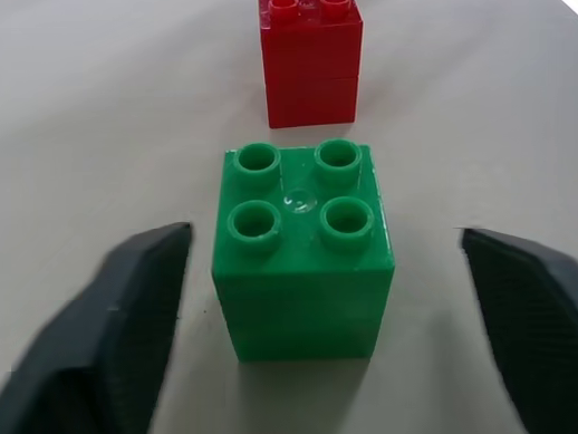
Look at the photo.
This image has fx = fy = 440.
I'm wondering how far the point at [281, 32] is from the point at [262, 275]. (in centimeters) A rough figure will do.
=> 9 centimeters
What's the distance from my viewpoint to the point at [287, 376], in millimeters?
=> 97 millimeters
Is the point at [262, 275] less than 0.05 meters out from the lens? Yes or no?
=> no
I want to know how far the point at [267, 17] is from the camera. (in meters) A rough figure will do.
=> 0.14 meters
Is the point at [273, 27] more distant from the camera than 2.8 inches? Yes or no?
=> yes
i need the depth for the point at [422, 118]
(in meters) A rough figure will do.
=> 0.15 meters
